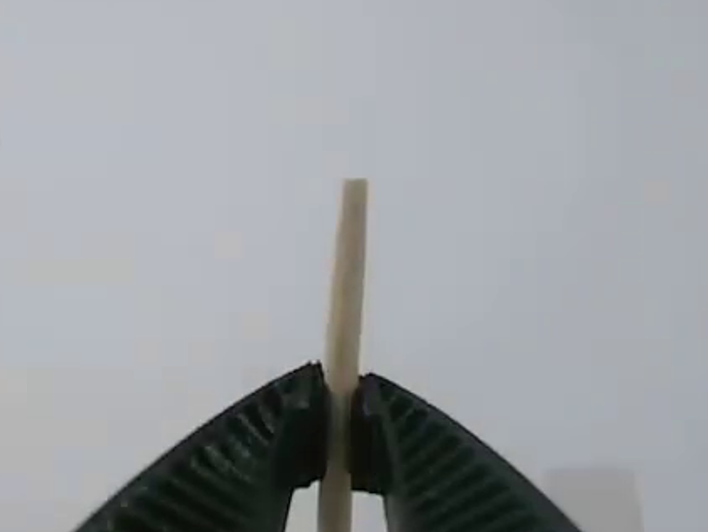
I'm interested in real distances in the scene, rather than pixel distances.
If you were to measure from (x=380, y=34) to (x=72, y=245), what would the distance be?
31.8 centimetres

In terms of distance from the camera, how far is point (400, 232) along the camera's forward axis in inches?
21.95

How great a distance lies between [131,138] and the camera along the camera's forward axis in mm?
674

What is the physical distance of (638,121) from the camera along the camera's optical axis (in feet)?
1.67

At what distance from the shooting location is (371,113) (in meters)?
0.59

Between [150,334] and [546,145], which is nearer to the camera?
[546,145]

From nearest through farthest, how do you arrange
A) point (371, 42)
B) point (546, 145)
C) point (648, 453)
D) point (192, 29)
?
point (648, 453) → point (546, 145) → point (371, 42) → point (192, 29)

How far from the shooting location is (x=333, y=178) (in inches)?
23.16

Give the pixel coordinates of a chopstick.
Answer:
[348,257]

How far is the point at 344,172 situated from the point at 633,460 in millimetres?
290

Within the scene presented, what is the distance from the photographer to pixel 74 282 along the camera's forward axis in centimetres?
65.4

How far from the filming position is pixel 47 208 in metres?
0.69

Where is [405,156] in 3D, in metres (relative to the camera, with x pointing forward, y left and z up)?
(0.571, -0.039, 0.083)

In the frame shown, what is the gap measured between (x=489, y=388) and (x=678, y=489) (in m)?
0.13

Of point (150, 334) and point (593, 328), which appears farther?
point (150, 334)

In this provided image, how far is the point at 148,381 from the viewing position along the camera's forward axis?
0.60 m

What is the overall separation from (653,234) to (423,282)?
159mm

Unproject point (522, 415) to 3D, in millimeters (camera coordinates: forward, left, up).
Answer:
(493, -110, -97)
